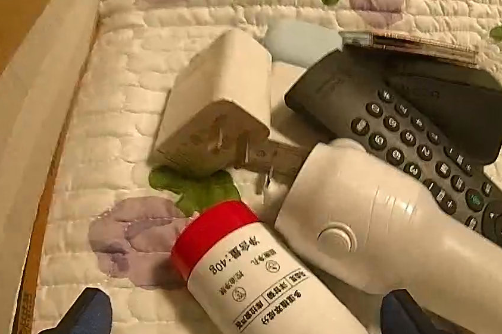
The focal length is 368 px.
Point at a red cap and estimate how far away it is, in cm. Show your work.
Position in the image: (218, 234)
Endpoints: (173, 264), (246, 205)
Size in pixels = sqrt((246 - 173)**2 + (264 - 205)**2) = 94 px
Actual size ~ 3.2 cm
Depth = focal length * actual size / size in pixels = 368 * 3.2 / 94 = 12.5 cm
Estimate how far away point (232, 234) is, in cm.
11.6
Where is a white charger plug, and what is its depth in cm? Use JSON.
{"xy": [218, 102], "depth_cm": 12.7}
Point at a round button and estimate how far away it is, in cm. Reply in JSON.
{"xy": [336, 237], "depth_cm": 10.6}
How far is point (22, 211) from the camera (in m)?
0.11
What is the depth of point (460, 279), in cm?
10.2
